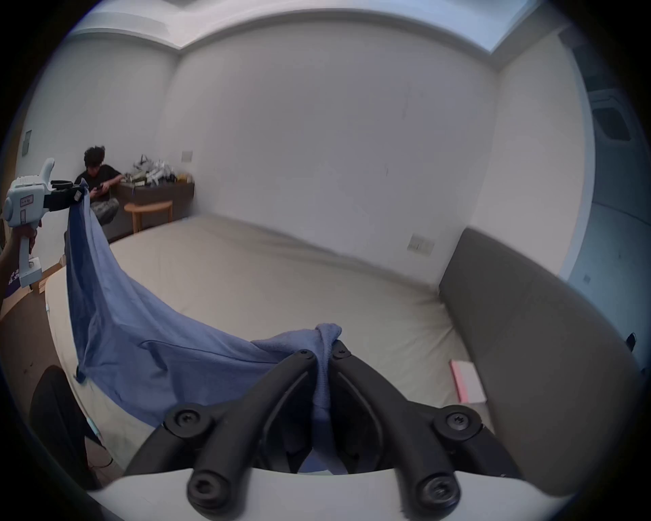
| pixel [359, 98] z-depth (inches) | 37.8 |
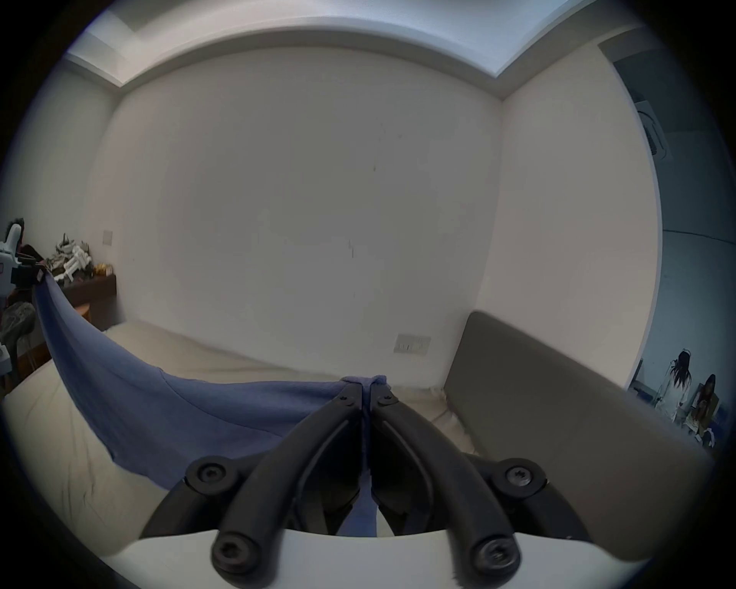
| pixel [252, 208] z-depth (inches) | 34.2 |
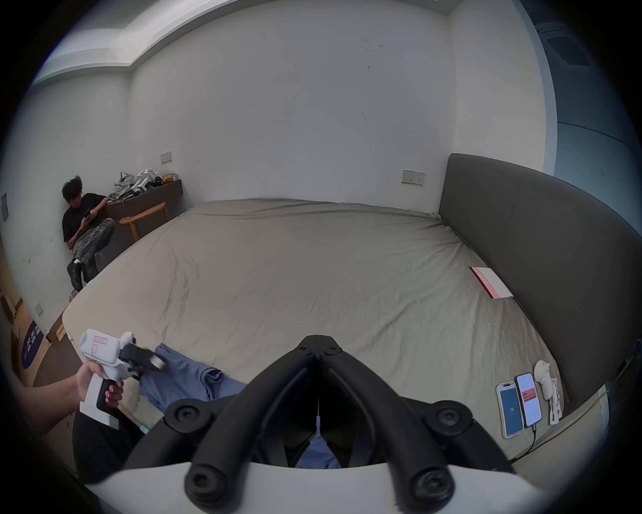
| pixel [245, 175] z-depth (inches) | 52.2 |
